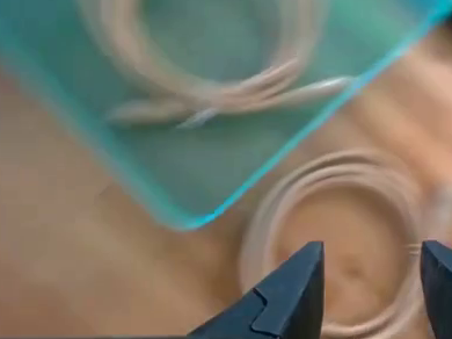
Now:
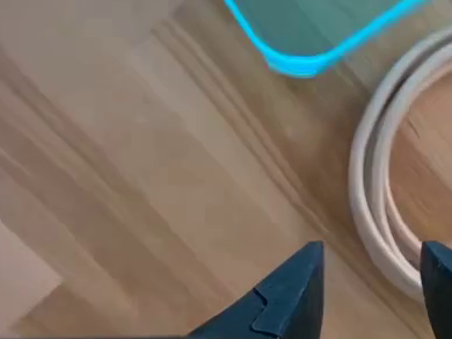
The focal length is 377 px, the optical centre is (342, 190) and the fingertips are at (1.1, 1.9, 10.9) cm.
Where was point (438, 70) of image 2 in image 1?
[301, 192]
